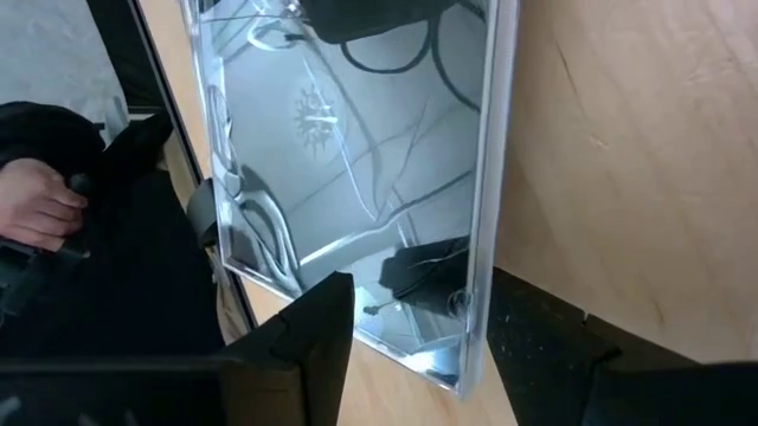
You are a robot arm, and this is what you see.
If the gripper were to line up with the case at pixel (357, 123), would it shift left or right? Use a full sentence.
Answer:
The case at pixel (357, 123) is positioned to the gripper's left.
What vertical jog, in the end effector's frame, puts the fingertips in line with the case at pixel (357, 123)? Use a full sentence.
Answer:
The gripper's vertical error to the case at pixel (357, 123), expressed in its own frame, is 4.0 cm up.
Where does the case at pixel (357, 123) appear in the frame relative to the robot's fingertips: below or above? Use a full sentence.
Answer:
The case at pixel (357, 123) appears above the robot's fingertips in the frame.
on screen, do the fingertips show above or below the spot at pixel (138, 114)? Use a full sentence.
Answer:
In the image, the fingertips are below the spot at pixel (138, 114).
